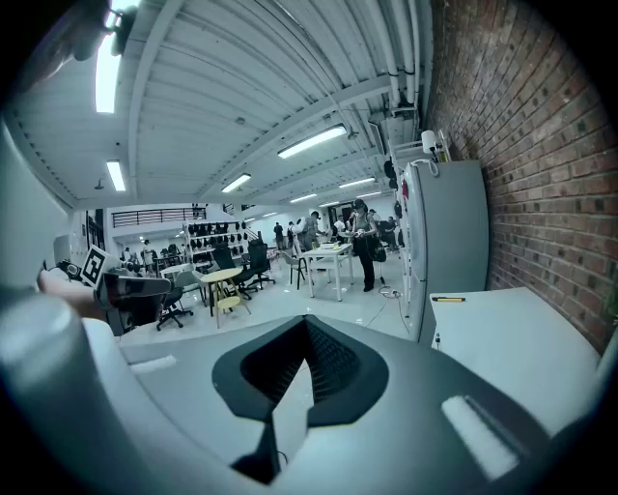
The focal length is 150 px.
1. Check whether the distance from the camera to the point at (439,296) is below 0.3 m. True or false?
False
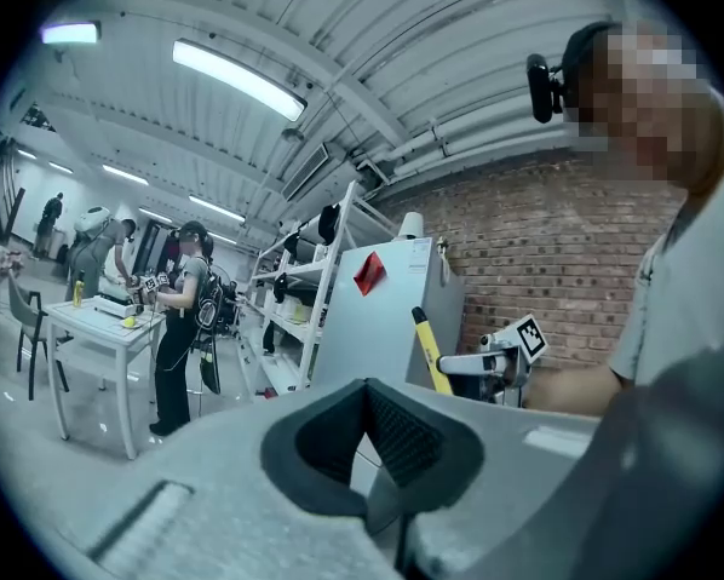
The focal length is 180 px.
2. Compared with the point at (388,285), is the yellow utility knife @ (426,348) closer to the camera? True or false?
True
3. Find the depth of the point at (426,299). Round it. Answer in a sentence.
The camera is separated from the point at (426,299) by 0.6 m.
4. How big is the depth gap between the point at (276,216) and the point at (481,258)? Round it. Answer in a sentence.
The offset in depth of the point at (276,216) relative to the point at (481,258) is 2.7 m.
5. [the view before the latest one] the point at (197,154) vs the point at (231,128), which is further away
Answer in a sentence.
Between the point at (197,154) and the point at (231,128), the one lying at greater depth is the point at (197,154).
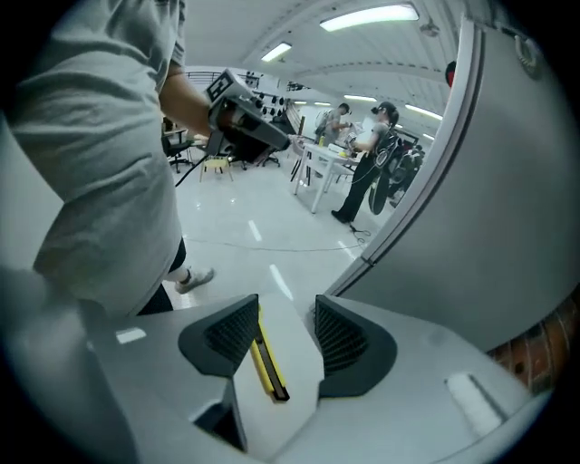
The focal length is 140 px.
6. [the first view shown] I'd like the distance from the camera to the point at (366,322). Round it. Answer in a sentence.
The scene depth at the point at (366,322) is 1.6 m.
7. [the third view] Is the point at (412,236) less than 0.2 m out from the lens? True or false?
False
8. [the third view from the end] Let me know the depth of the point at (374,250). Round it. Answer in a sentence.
Looking through the camera, the point at (374,250) is about 2.3 m away.
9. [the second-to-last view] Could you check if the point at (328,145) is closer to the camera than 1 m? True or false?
False
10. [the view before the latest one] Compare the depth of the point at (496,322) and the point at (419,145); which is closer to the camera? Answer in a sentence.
From the camera's viewpoint, the closer of the point at (496,322) and the point at (419,145) is the point at (496,322).
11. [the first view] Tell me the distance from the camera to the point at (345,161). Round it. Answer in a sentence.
The point at (345,161) lies at roughly 3.3 m from the camera.
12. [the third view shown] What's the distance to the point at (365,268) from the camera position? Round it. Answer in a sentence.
Seen from the camera, the point at (365,268) lies at a depth of 0.5 m.
